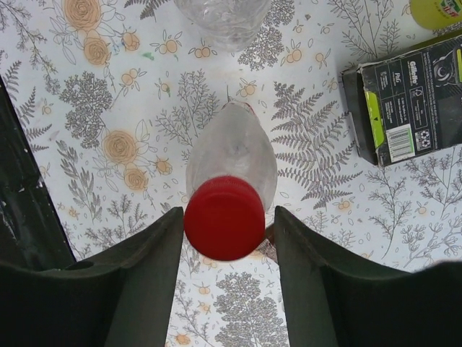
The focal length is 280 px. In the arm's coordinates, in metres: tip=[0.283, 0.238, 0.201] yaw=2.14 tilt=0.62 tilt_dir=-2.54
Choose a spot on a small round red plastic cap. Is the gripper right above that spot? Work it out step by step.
Small round red plastic cap: at (225, 211)
Spot straight below the gripper: (228, 213)
Offset right in the image ≈ 0.000 m
Offset up in the image ≈ 0.012 m
Image right, in the arm's axes = (cos(yaw), sin(yaw)) = (cos(2.14), sin(2.14)) = (-0.539, 0.842)
Image up, in the arm's axes = (-sin(yaw), cos(yaw)) = (-0.842, -0.539)
Move = offset right * image right + offset up * image up = 0.000 * (-0.539, 0.842) + 0.012 * (-0.842, -0.539) = (-0.010, -0.006) m
New position = tip + move = (0.283, 0.238) + (-0.010, -0.006) = (0.273, 0.232) m
Distance to move = sqrt((-0.010)^2 + (-0.006)^2) = 0.012 m
Lined up (within 0.02 m)? 0.012 < 0.02, so yes
